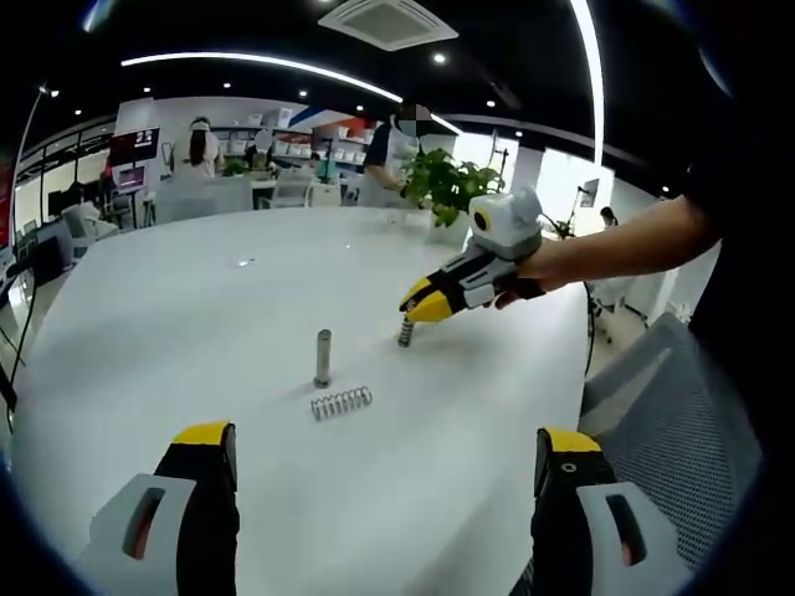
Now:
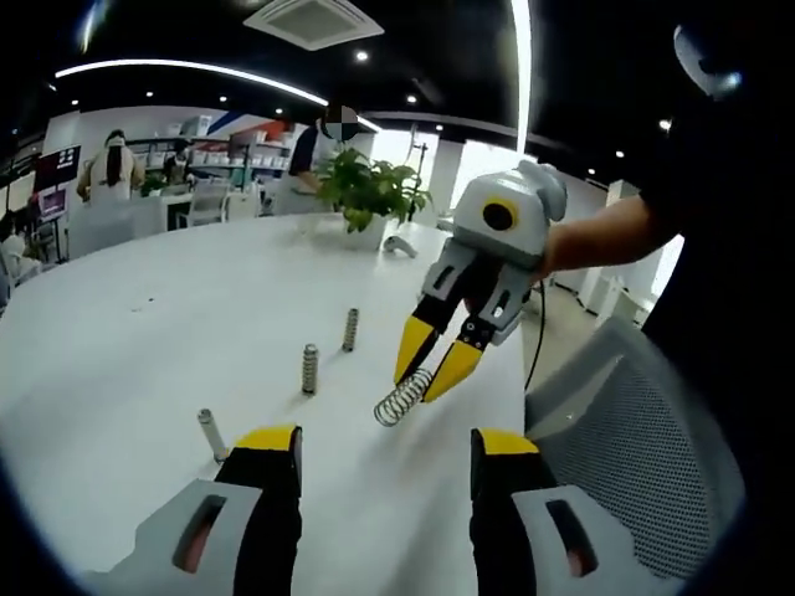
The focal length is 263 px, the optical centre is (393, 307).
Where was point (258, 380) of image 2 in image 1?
[359, 330]
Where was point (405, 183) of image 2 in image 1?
[489, 184]
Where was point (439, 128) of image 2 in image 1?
[518, 134]
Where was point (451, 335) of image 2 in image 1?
[526, 322]
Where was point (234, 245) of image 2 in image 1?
[326, 227]
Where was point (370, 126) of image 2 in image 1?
[450, 127]
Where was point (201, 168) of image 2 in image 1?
[283, 158]
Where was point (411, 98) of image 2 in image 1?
[490, 103]
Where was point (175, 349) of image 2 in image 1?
[278, 299]
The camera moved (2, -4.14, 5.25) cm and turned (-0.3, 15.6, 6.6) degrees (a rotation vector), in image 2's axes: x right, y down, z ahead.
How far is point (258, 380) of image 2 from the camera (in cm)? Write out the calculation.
In image 1: (359, 330)
Lens distortion: too large to triangulate
Depth by eye ≈ 24.7 cm
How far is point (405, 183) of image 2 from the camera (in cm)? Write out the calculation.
In image 1: (489, 184)
Lens distortion: too large to triangulate
Depth by eye ≈ 77.2 cm
